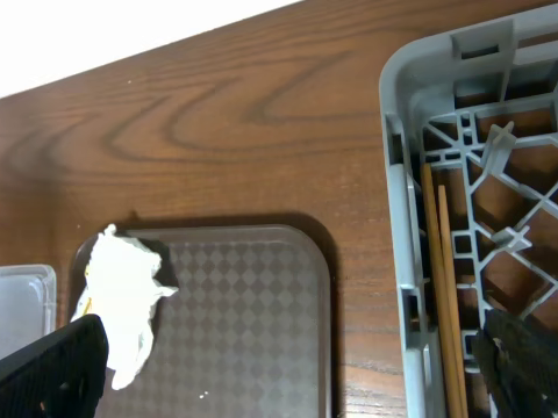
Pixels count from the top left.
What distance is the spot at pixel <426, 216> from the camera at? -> 26.8 cm
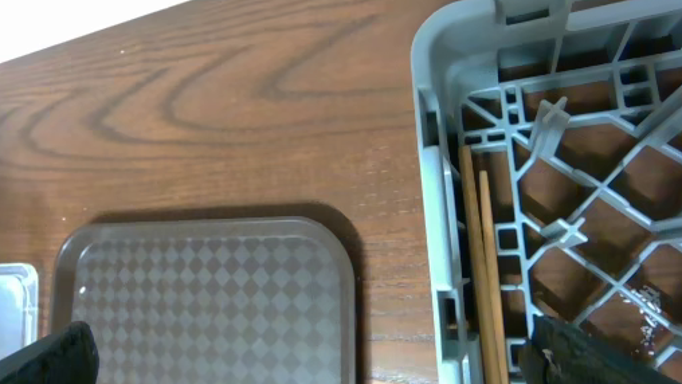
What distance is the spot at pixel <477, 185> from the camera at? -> 28.6 cm
